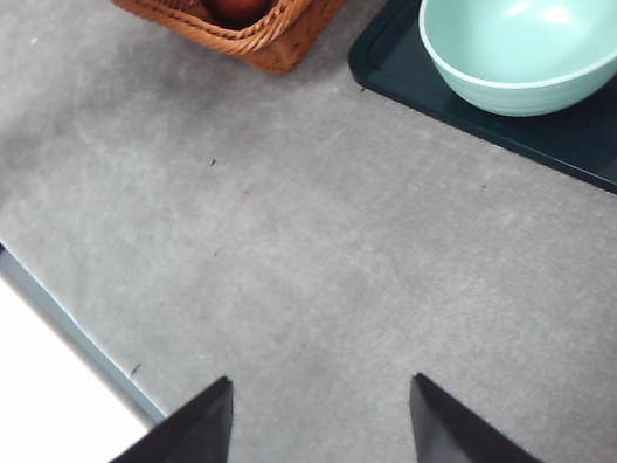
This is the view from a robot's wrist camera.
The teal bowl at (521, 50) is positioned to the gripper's right.
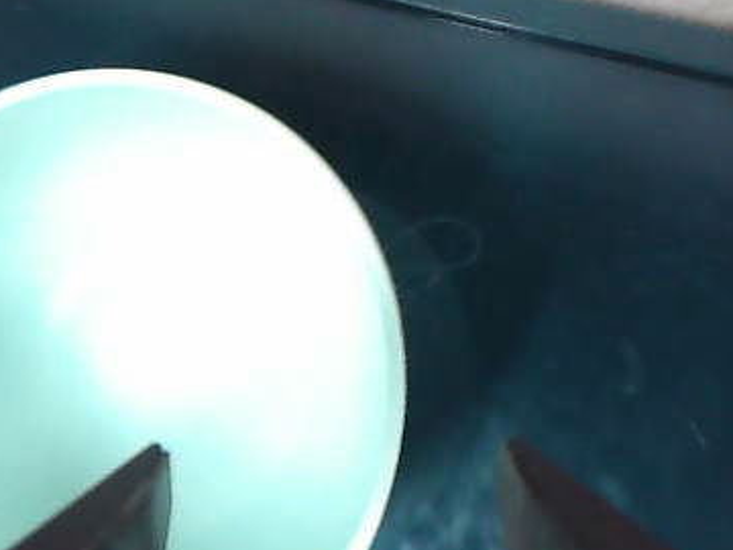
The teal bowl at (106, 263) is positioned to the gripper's left.
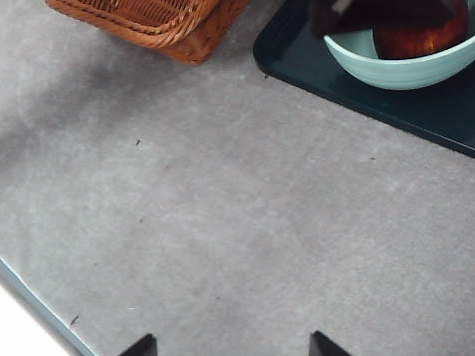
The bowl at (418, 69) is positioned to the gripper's right.
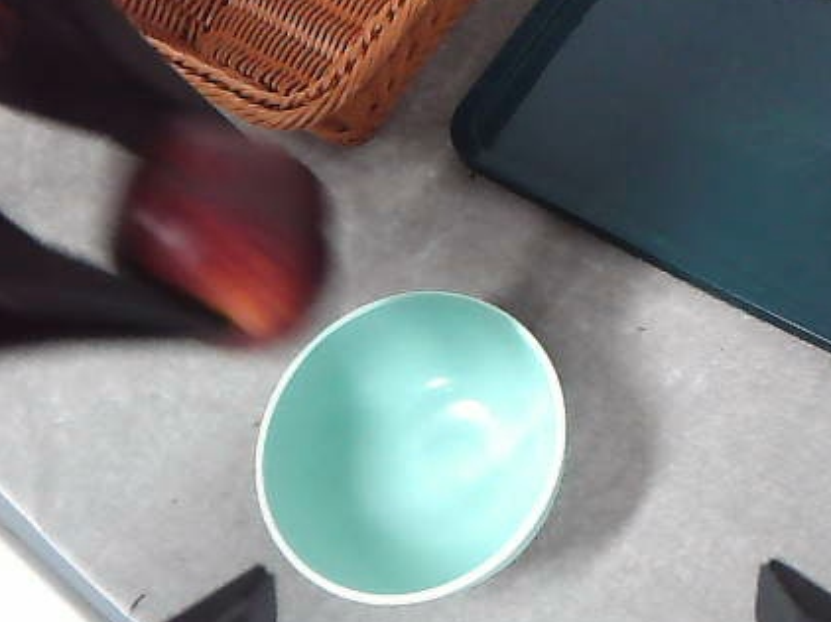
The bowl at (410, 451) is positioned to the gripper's left.
